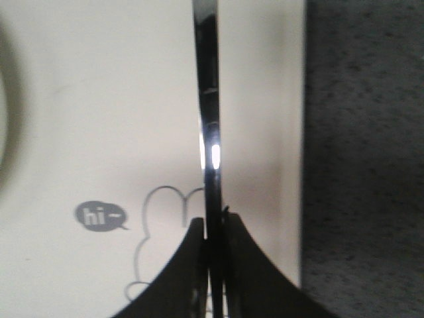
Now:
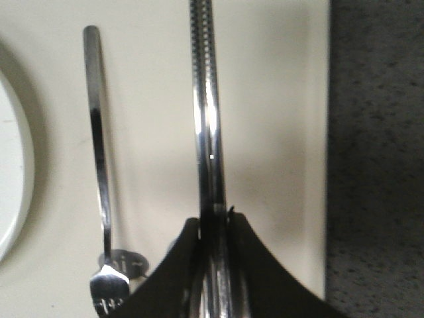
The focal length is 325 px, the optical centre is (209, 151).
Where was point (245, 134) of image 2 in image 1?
[225, 82]
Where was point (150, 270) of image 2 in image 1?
[127, 222]
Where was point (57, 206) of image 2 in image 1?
[31, 158]
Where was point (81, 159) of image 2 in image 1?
[56, 109]
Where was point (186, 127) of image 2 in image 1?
[165, 75]
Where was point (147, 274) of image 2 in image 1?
[125, 226]
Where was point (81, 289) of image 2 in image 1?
[57, 243]
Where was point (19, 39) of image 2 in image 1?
out of view
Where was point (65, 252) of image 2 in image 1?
[40, 205]
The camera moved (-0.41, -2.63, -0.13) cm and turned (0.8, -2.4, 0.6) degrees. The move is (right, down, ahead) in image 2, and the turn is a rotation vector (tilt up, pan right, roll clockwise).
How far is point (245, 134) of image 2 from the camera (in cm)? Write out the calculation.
Same point in image 1: (225, 82)
Lens distortion: small
Without the rotation = (225, 82) rotated by (-0.8, 2.4, -0.6) degrees = (238, 86)
Parallax in y = 86 - 134 = -48 px
Pixels from centre = 86 - 151 = -65 px
Depth = (focal length · move down - pixels from centre · move ahead) / parallax = (325 · (-2.63) - (-65) · (-0.13)) / (-48) = (-854.75 - 8.45) / (-48) = -863.2 / (-48) = 18.0 cm
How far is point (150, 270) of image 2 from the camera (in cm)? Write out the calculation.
Same point in image 1: (127, 222)
Lens distortion: small
Without the rotation = (127, 222) rotated by (-0.8, 2.4, -0.6) degrees = (142, 227)
Parallax in y = 227 - 270 = -43 px
Pixels from centre = 227 - 151 = 76 px
Depth = (focal length · move down - pixels from centre · move ahead) / parallax = (325 · (-2.63) - 76 · (-0.13)) / (-43) = (-854.75 - (-9.88)) / (-43) = -844.87 / (-43) = 19.6 cm
